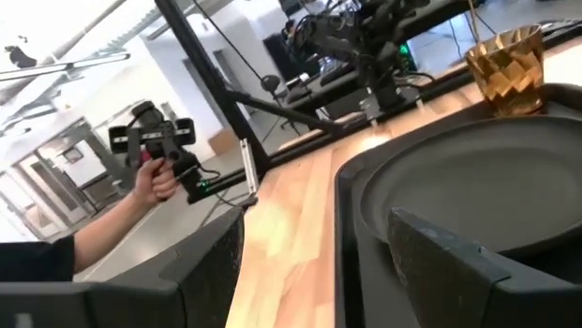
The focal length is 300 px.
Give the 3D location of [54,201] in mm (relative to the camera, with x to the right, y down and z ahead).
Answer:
(-3897, 627, 4967)

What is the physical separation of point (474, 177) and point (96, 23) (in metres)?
5.600

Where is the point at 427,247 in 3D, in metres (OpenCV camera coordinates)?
(0.037, 0.023, 0.081)

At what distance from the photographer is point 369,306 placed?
28.7 cm

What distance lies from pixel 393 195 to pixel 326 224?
0.353 feet

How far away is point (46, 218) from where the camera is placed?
4.915m

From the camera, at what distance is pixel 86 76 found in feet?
16.167

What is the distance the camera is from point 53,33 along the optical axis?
4284 mm

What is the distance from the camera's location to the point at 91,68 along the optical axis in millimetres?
4918

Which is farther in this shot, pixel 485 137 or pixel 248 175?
pixel 248 175

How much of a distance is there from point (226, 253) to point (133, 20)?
5.770 metres

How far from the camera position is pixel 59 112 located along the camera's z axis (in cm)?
491.0

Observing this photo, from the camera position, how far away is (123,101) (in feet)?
16.917

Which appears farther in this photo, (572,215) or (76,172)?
(76,172)

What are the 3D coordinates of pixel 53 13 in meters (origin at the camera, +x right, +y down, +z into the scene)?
(-3.299, -2.095, 4.215)

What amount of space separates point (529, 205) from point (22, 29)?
5672mm

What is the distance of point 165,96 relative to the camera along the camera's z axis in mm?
5292

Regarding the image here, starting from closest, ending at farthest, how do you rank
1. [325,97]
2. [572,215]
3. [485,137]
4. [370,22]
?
[572,215]
[485,137]
[370,22]
[325,97]

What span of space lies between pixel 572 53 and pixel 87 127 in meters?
5.997

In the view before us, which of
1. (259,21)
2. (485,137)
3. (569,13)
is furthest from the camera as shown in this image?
(259,21)

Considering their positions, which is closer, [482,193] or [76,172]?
[482,193]

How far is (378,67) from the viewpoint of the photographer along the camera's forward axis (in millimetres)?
673

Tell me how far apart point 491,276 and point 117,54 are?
5963mm
